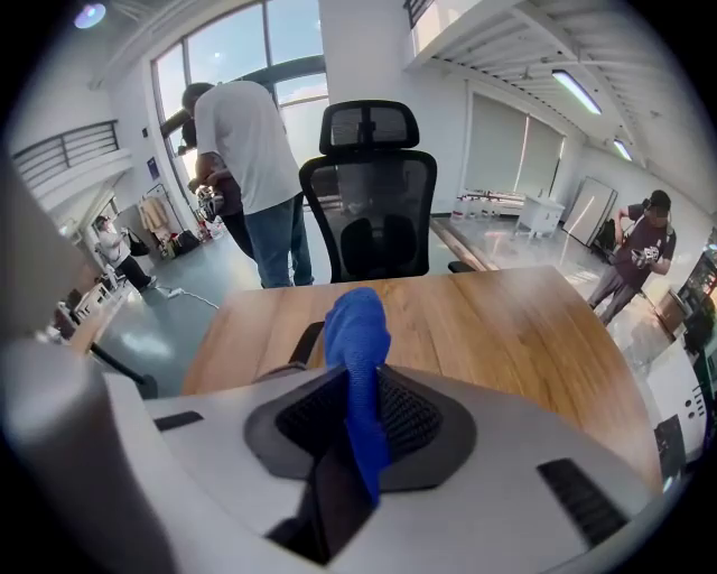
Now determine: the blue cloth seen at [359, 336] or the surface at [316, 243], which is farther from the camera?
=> the surface at [316, 243]
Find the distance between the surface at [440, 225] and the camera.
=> ~2.88 meters
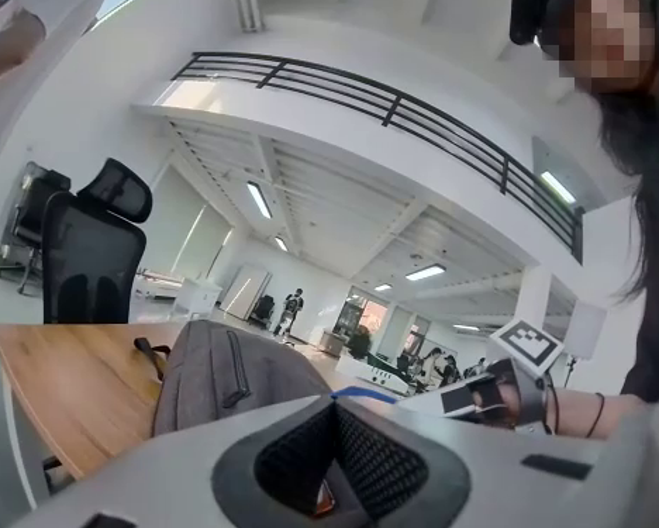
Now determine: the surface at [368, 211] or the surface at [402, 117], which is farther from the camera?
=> the surface at [368, 211]
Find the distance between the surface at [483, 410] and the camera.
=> ~0.13 meters
